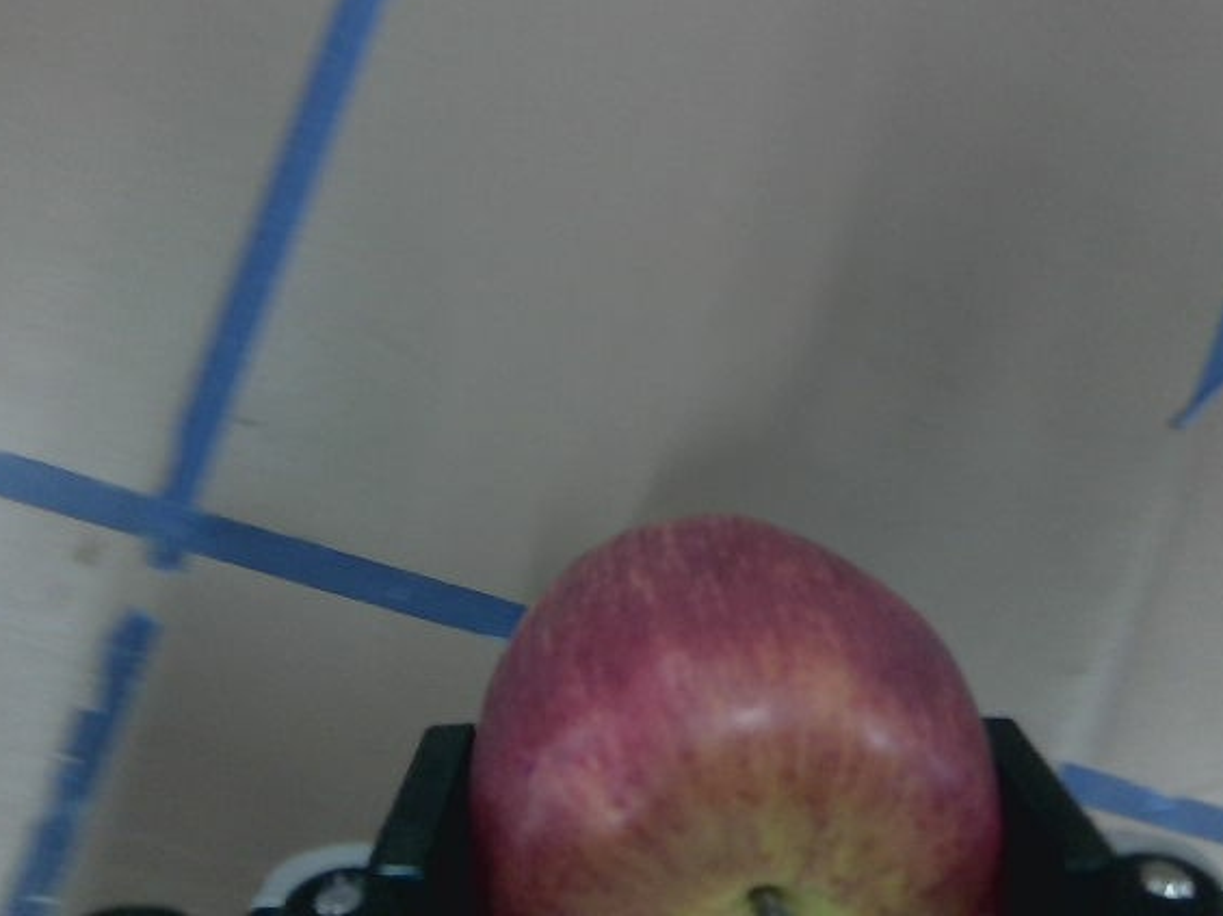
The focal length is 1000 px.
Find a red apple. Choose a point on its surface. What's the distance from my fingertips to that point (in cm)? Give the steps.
Where the fingertips would meet: at (715, 760), depth ≈ 16.0 cm
Red apple: at (726, 730), depth ≈ 12.5 cm
Ahead = object depth - fingertip depth = 12.5 - 16.0 = -3.5 cm
Right of the fingertips ≈ -0.1 cm
Down from the fingertips ≈ -1.6 cm
Distance = √(ahead² + right² + down²) = √((-3.5)² + (-0.1)² + (-1.6)²) = 3.8 cm
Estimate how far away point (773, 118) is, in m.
0.25
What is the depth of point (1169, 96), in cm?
26.6
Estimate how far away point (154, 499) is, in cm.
23.2
